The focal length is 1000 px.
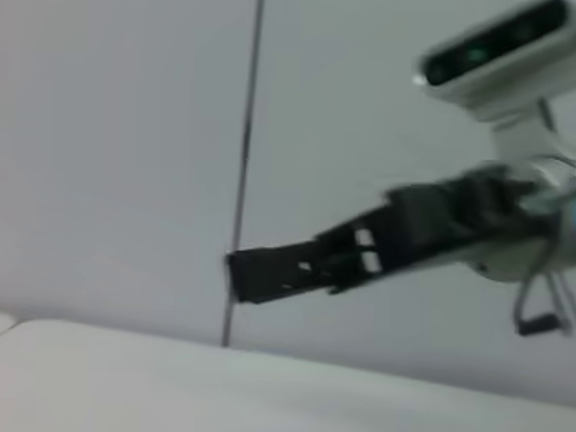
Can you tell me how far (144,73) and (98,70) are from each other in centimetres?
4.2

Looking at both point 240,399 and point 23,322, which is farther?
point 23,322

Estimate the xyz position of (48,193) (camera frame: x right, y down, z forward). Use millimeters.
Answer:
(-216, -20, 910)

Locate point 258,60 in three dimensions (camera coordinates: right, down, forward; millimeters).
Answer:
(-25, -133, 848)

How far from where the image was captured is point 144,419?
0.727 m

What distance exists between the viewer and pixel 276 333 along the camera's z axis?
2.928ft

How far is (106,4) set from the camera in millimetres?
863

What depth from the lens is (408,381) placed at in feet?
2.796

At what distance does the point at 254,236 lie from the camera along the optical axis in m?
0.880

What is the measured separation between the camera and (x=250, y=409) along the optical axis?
76.3cm

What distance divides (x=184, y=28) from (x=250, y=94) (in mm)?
80

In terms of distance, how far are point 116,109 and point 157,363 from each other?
0.224 metres

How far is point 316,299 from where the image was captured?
879mm

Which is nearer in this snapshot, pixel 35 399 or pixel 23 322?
pixel 35 399

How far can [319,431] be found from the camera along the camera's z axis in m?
0.738

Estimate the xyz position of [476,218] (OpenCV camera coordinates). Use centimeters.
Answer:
(9.0, 0.1, 48.1)

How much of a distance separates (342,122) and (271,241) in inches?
4.82

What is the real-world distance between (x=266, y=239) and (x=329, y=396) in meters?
0.151

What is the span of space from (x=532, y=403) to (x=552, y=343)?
0.052m

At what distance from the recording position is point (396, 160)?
0.842 metres
